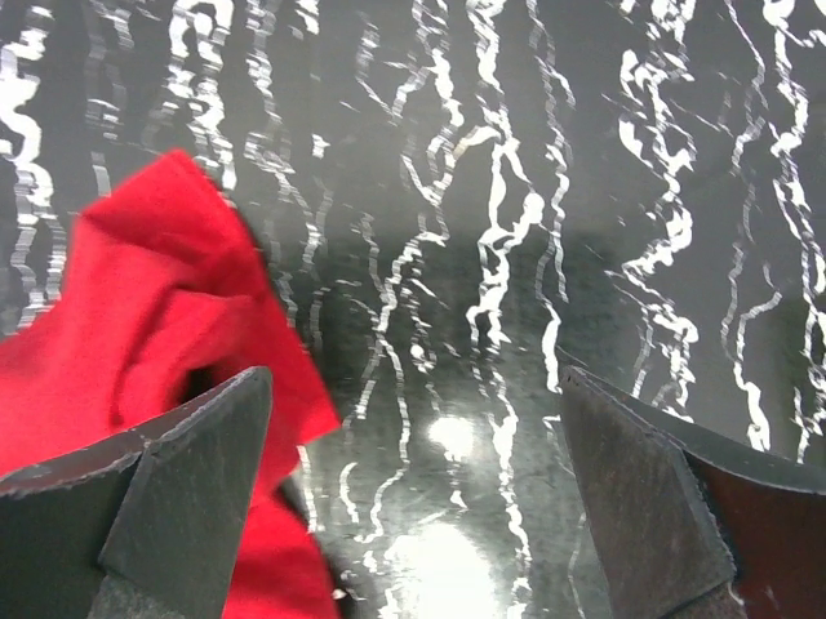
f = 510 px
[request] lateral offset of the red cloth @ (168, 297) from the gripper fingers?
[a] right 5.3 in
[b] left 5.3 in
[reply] b
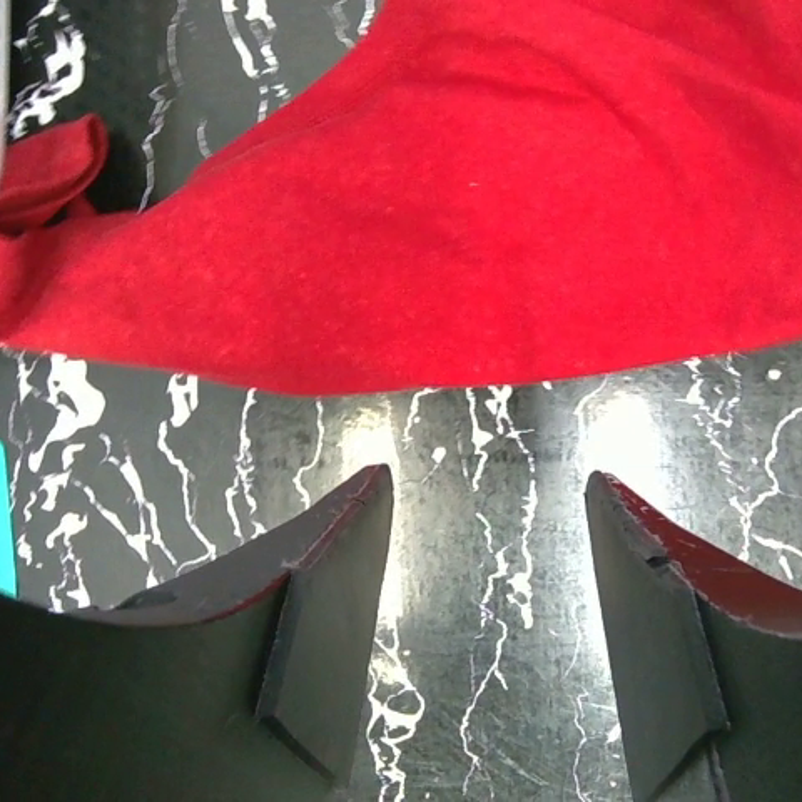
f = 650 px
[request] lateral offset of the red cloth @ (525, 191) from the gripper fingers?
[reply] Right 0.5 in
